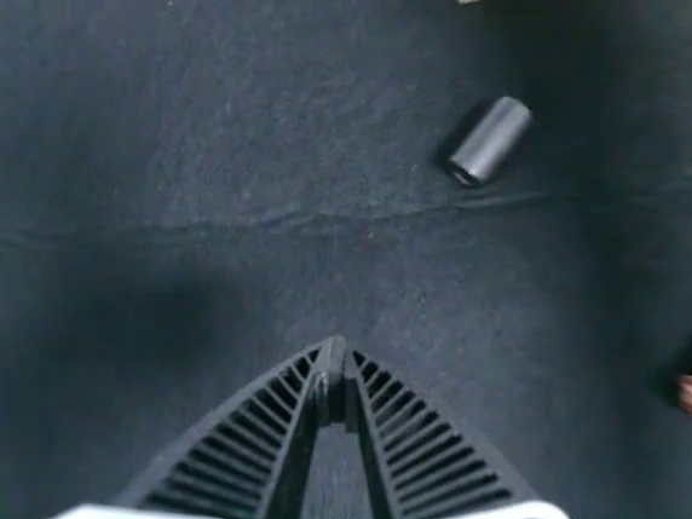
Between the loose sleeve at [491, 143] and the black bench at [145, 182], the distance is 14.2 cm.
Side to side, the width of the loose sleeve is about 1.8 cm.
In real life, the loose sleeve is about 3.9 cm long.
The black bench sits 22.9 cm from the camera.
